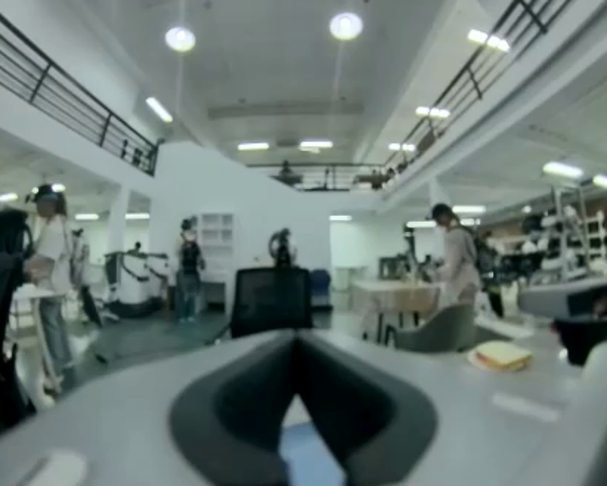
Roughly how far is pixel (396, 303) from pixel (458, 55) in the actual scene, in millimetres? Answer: 5192 millimetres
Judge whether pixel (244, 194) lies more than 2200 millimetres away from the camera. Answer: yes
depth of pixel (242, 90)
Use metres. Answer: 5.301 metres
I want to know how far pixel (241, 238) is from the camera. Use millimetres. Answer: 4001 millimetres
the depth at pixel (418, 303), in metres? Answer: 1.817 metres
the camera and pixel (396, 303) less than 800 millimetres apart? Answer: no
